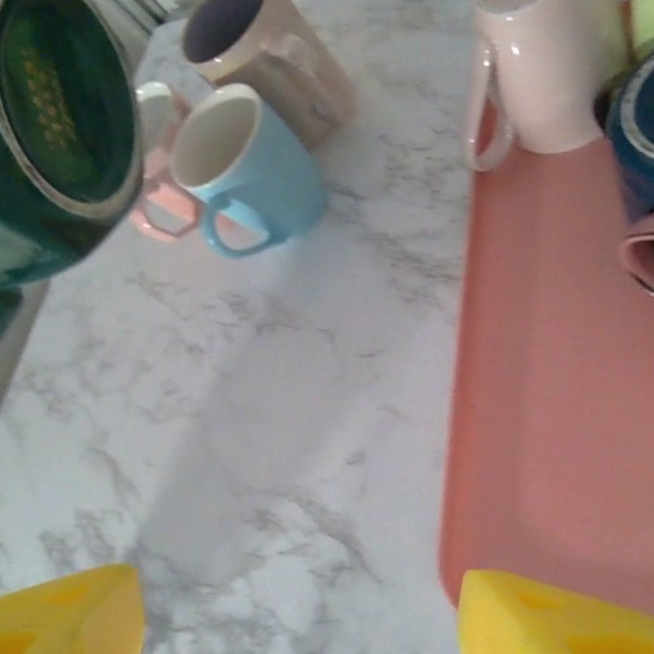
Which way, left or right, should the view swing so the shot moves off the cream mug at (550, 49) and onto the light blue mug at (244, 149)?
(A) left
(B) right
Answer: A
If the image centre were the origin and the x-axis pointed right, would the salmon-pink tray at (595, 483)'s x value be negative or positive?
(A) positive
(B) negative
Answer: A
If the cream mug at (550, 49) tows the light blue mug at (244, 149) behind it, which way is the pair heading in the image, right or left?
(A) left
(B) right
Answer: B
If the robot must leave behind whichever item appears nearer the top of the photo, which of the cream mug at (550, 49) or the light blue mug at (244, 149) does it take?
(A) the cream mug
(B) the light blue mug
Answer: B
Measuring distance in pixels from the image's bottom edge, which of the cream mug at (550, 49) or the light blue mug at (244, 149) is closer?
(A) the light blue mug
(B) the cream mug
Answer: A
To approach the salmon-pink tray at (595, 483), should a gripper at the image's centre head left or right in the picture?
(A) right
(B) left
Answer: A
